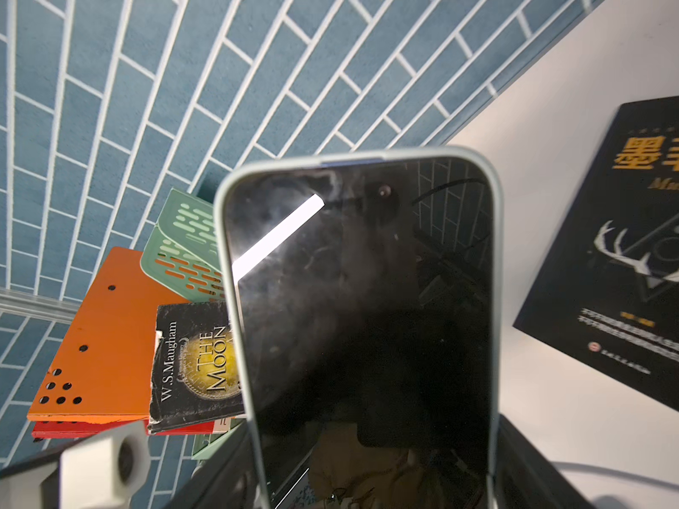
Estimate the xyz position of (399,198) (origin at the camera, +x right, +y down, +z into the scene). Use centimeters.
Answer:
(1.6, -1.3, 7.2)

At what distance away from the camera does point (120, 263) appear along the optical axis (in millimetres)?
480

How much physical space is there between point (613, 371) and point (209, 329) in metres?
0.453

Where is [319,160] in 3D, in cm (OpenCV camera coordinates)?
(-0.4, -2.2, 7.3)

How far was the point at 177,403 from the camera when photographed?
379mm

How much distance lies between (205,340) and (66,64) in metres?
0.347

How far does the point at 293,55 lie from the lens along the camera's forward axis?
0.367m

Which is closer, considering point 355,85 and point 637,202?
point 637,202

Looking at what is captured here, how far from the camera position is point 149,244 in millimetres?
455

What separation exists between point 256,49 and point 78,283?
0.630 meters

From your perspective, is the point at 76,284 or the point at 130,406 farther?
the point at 76,284

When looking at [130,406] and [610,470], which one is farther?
[130,406]

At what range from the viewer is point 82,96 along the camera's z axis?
1.302ft

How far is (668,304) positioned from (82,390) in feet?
1.942

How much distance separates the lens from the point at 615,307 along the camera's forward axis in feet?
0.629

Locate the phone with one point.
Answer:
(361,308)

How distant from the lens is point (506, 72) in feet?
1.235

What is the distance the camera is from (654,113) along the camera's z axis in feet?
0.725
